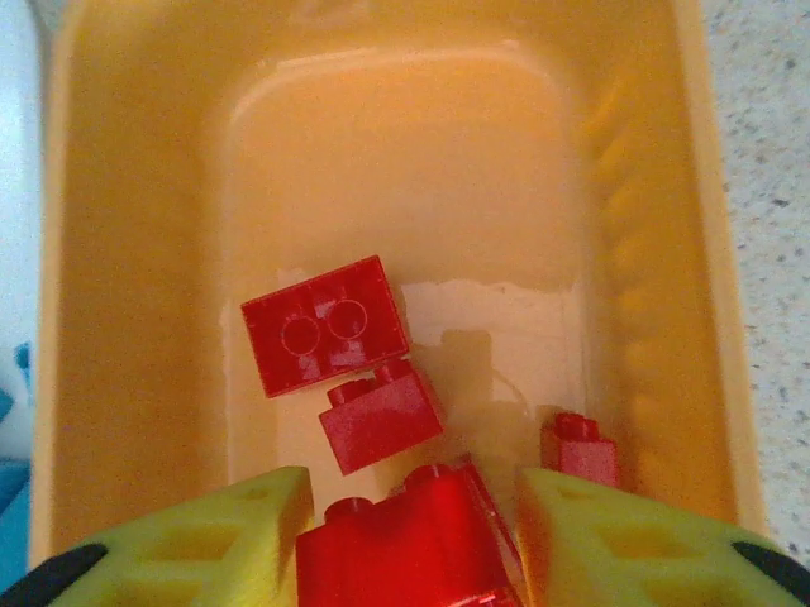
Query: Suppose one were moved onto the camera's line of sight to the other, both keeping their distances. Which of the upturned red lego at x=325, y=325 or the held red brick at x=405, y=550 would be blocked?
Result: the upturned red lego
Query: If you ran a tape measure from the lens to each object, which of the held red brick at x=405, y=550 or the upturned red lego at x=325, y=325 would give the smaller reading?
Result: the held red brick
